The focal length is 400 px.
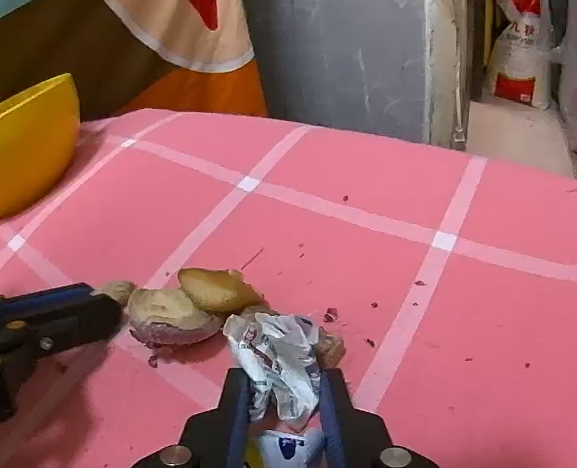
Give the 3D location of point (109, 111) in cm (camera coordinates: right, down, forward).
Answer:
(-18.2, -13.0, 37.1)

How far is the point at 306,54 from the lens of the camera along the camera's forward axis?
0.599 m

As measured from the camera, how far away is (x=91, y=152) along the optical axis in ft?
0.871

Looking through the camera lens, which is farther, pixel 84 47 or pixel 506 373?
pixel 84 47

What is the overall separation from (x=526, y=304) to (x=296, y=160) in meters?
0.142

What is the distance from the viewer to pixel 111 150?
260 millimetres

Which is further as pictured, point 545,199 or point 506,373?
point 545,199

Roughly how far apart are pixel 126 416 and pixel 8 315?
63 mm

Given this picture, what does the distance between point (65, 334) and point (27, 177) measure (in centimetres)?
14.4

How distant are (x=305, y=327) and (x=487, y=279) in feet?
0.249

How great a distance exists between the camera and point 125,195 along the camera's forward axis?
219 millimetres

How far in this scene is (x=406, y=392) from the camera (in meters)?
0.119

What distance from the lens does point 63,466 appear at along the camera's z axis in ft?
0.360

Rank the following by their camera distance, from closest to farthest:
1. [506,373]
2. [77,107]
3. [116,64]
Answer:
[506,373] → [77,107] → [116,64]

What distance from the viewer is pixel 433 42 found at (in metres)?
0.500

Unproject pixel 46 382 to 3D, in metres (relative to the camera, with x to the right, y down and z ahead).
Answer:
(-0.103, 0.061, 0.139)

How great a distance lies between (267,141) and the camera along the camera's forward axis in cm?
24.1

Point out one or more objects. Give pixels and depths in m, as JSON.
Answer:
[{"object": "crumpled white wrapper", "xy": [280, 353], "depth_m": 0.120}]
